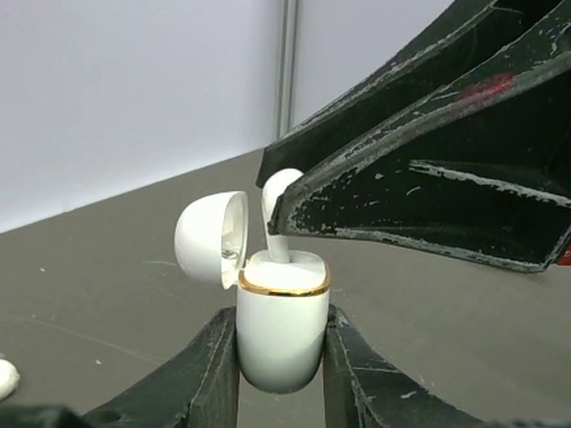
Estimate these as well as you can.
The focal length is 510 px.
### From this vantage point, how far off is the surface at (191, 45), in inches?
Approximately 33.6in.

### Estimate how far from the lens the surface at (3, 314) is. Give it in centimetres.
Maybe 51.6cm.

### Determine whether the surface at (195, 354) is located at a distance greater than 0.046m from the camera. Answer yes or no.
yes

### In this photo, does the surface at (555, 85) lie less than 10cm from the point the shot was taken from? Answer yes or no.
no

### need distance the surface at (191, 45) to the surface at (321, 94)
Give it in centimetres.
My estimate is 27.6cm.

